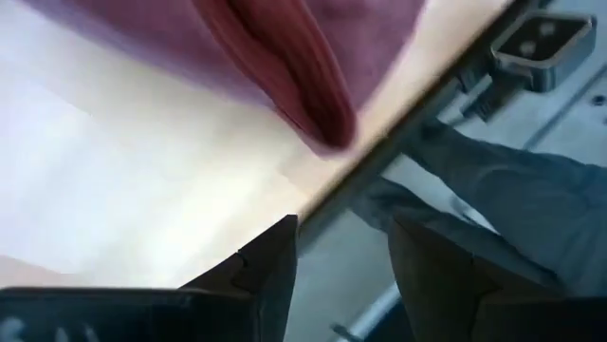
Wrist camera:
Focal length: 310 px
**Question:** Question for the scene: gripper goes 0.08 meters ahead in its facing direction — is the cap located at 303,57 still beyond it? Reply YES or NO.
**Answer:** NO

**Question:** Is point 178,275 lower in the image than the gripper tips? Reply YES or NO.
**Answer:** YES

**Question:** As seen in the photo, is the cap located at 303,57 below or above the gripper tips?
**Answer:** above

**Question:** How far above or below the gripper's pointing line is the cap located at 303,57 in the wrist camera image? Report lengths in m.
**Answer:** 0.058 meters up

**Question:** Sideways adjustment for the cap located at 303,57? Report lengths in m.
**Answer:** 0.011 meters to the left

